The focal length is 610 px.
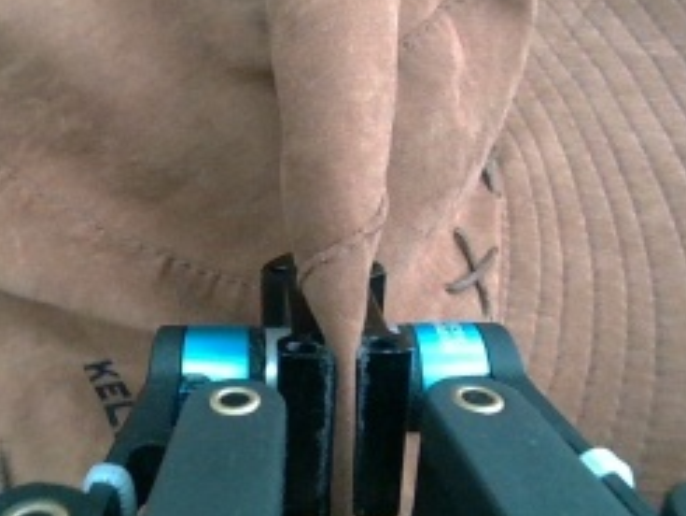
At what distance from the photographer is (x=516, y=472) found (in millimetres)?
64

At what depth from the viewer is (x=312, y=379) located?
88mm

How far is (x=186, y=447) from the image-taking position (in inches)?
2.50

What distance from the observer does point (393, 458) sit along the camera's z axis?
9.2cm

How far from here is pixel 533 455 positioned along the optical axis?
0.067m

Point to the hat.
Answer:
(82, 155)

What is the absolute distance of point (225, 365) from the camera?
8.7cm
